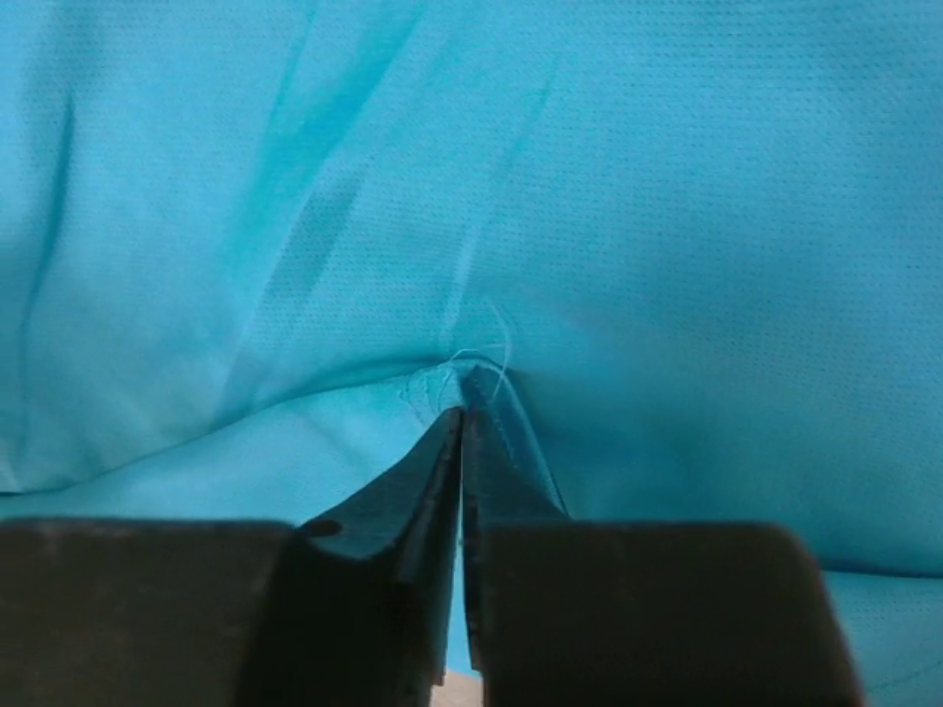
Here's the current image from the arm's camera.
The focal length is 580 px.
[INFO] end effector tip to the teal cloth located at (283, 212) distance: 6.8 centimetres
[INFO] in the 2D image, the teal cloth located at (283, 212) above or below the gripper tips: above
